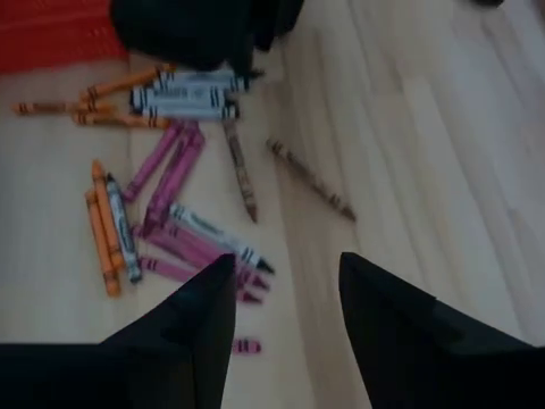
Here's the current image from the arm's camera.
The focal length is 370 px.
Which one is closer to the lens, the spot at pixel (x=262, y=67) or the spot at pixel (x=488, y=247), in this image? I'd say the spot at pixel (x=488, y=247).
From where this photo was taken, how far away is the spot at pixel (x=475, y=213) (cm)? About 27.7 centimetres.
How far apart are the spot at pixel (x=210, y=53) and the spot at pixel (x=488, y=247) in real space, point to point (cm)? 23.0 centimetres
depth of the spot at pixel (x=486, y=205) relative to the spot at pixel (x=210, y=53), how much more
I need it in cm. Around 10.5 centimetres, I think.
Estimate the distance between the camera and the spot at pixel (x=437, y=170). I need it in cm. Its depth is about 28.9 centimetres.
